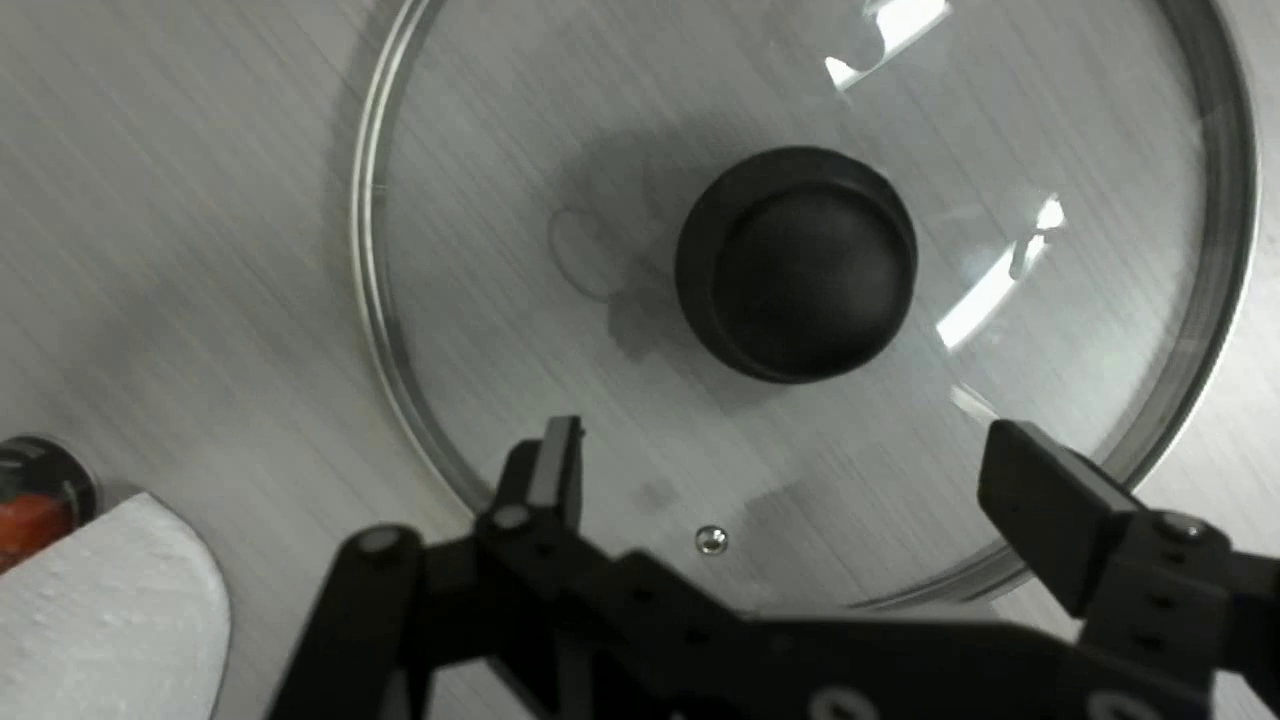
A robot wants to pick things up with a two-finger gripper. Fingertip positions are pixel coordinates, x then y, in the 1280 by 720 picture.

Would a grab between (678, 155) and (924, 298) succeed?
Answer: Yes

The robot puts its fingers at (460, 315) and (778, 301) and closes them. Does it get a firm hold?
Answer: No

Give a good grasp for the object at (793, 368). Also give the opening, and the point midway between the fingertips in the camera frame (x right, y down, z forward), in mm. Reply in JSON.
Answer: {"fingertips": [[679, 370], [895, 140]], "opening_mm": 83, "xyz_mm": [38, -28, 199]}

